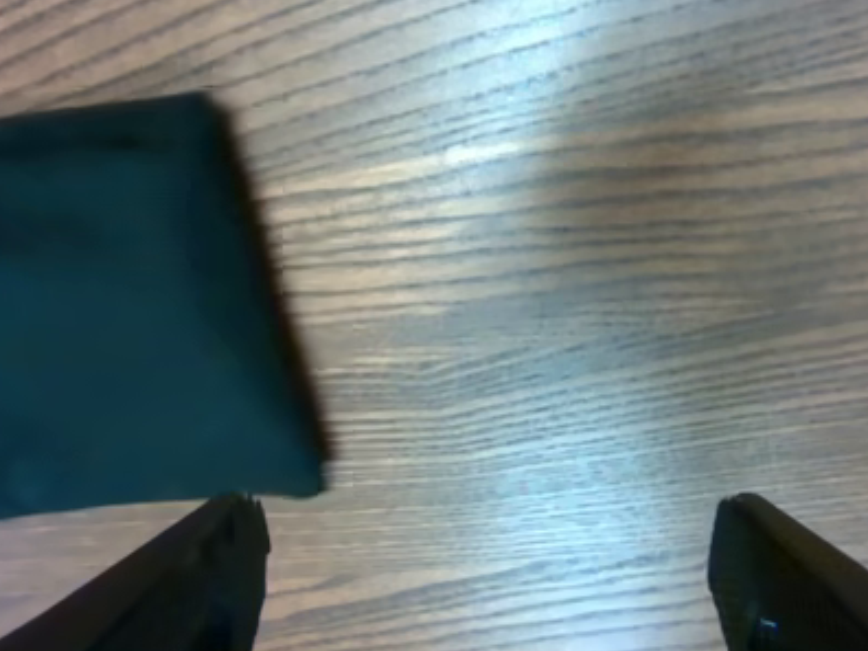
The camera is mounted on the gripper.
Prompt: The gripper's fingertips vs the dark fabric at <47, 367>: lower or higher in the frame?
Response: Lower.

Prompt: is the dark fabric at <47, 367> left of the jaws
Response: Yes.

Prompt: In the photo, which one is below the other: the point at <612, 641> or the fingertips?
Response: The point at <612, 641>.

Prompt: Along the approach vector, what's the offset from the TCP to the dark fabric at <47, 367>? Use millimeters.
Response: 163

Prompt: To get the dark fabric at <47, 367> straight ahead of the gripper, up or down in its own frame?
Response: down

